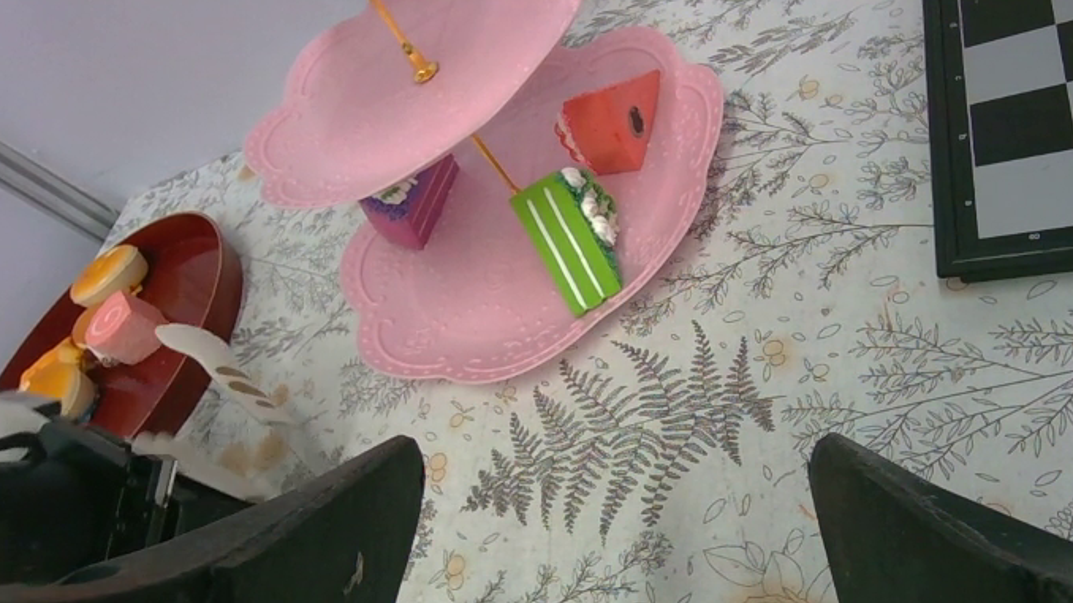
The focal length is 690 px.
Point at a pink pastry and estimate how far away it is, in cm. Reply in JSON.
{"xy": [121, 331], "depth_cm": 53.1}
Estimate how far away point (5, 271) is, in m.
0.70
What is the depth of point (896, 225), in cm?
30.2
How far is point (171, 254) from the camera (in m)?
0.63
